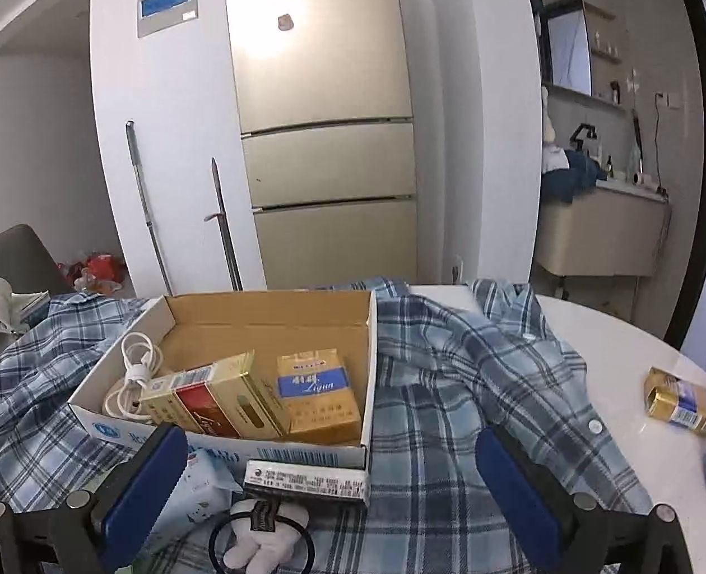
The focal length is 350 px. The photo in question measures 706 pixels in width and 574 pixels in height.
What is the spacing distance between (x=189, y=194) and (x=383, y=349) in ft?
5.06

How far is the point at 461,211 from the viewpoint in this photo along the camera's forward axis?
4.526 feet

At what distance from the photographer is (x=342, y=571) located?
13.7 centimetres

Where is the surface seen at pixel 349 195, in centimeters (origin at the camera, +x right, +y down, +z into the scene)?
(-0.9, -28.7, 105.4)

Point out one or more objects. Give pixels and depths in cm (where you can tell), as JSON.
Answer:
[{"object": "small white plush toy", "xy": [260, 541], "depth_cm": 13.5}, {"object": "cardboard box", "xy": [269, 317], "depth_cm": 35.7}, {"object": "blue plaid shirt", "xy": [442, 401], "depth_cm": 25.8}, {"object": "white table", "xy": [627, 345]}]

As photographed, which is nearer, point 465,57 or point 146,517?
point 146,517

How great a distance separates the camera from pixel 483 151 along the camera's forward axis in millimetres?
1075

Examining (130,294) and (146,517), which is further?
(130,294)

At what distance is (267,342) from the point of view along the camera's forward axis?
0.33 m

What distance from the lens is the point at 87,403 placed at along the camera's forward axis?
0.21 metres

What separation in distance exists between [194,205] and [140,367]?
1.50 meters

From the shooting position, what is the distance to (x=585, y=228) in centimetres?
114.6

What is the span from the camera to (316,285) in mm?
1181

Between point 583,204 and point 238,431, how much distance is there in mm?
1385

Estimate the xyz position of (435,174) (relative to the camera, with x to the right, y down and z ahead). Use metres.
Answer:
(0.391, -0.537, 1.537)

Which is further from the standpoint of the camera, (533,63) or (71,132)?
(71,132)

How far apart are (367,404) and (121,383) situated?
8.84 inches

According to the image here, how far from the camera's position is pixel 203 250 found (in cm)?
164.3
